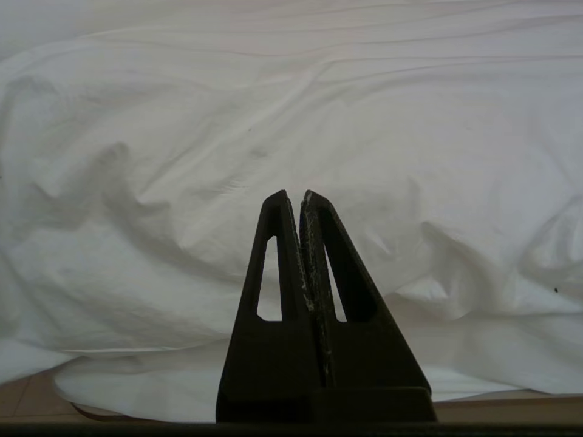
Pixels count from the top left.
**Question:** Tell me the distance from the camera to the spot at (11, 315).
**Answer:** 33.0 centimetres

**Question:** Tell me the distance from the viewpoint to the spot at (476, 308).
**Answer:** 33.5 centimetres

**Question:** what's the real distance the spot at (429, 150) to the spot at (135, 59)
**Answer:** 26.0 centimetres

